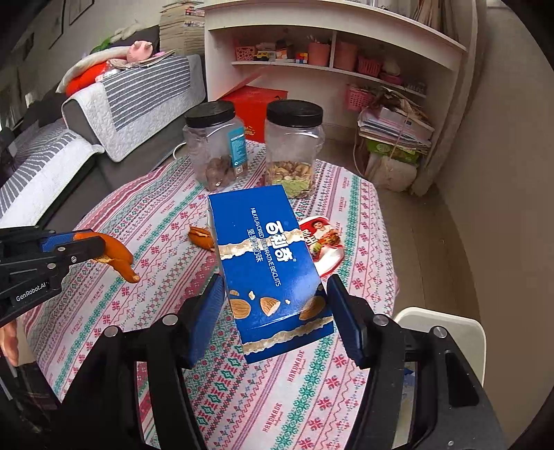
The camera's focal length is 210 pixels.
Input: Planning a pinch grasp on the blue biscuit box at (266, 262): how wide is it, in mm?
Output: 53 millimetres or so.
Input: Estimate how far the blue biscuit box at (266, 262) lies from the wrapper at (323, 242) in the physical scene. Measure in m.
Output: Around 0.172 metres, point to point.
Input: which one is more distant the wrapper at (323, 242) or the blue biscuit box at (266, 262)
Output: The wrapper is more distant.
